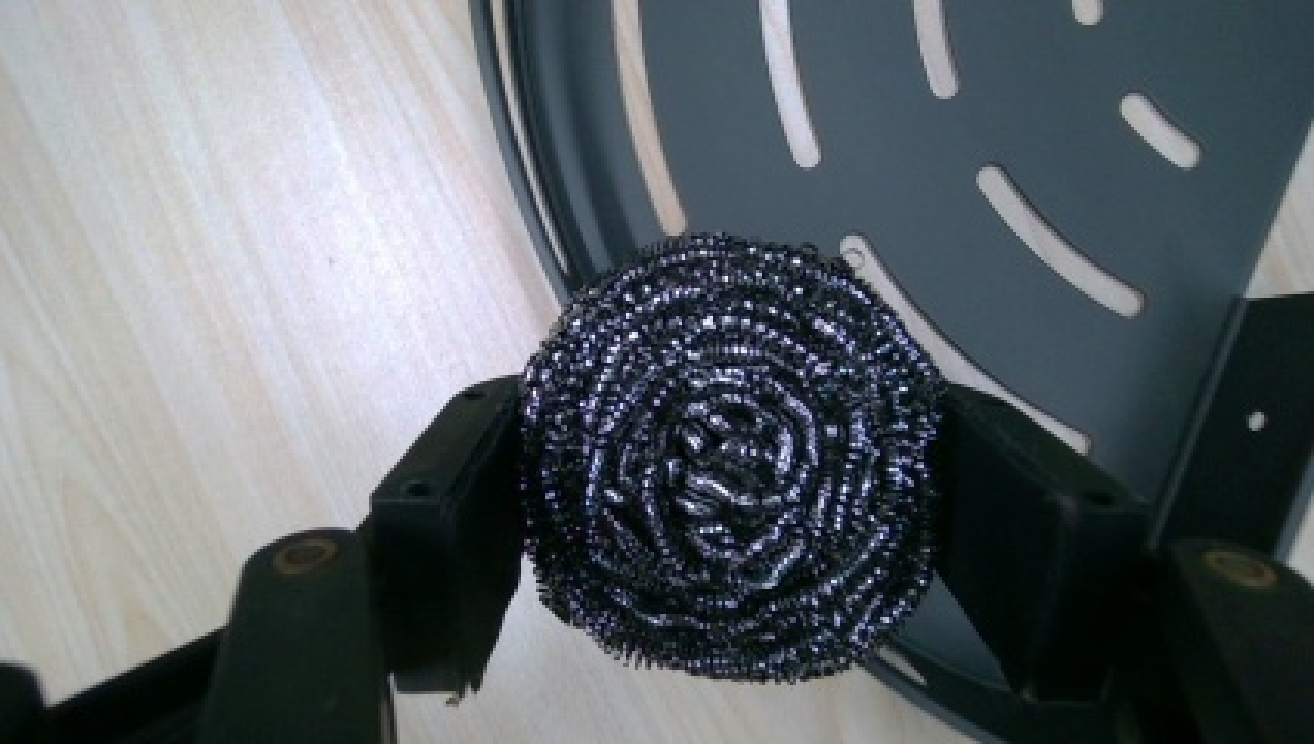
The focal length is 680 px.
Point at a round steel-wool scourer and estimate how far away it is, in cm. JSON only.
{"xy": [732, 379], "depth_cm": 7.0}
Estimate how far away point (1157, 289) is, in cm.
17.8
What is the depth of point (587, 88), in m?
0.18
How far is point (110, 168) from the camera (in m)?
0.19
